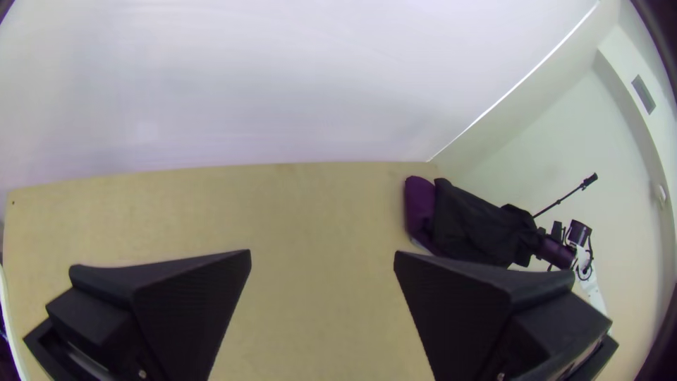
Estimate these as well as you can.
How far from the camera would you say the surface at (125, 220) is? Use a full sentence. In this image, the depth of the surface at (125, 220) is roughly 27.4 centimetres.
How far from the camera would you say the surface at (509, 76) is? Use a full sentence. In this image, the depth of the surface at (509, 76) is roughly 65.4 centimetres.
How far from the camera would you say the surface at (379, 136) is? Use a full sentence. In this image, the depth of the surface at (379, 136) is roughly 76.5 centimetres.
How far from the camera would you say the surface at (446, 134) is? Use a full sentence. In this image, the depth of the surface at (446, 134) is roughly 94.1 centimetres.
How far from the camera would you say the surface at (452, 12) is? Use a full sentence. In this image, the depth of the surface at (452, 12) is roughly 36.7 centimetres.
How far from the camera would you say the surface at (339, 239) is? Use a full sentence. In this image, the depth of the surface at (339, 239) is roughly 45.2 centimetres.
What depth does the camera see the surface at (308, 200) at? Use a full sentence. The photo places the surface at (308, 200) at a depth of 46.3 centimetres.
